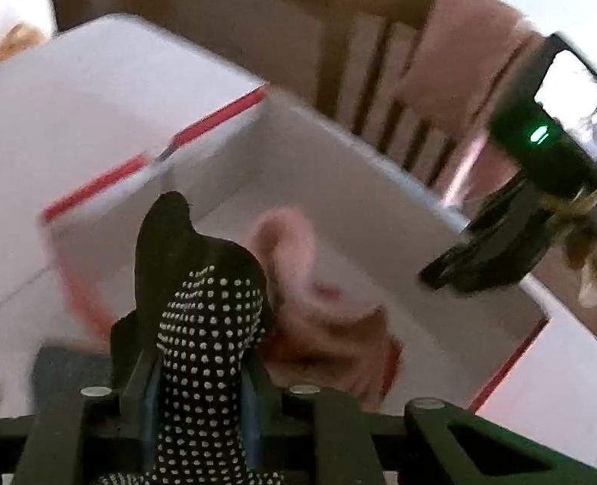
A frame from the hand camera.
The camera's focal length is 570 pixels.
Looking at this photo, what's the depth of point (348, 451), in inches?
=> 3.2 in
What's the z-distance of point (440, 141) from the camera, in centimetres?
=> 90.8 cm
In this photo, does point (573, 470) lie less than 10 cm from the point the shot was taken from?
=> yes
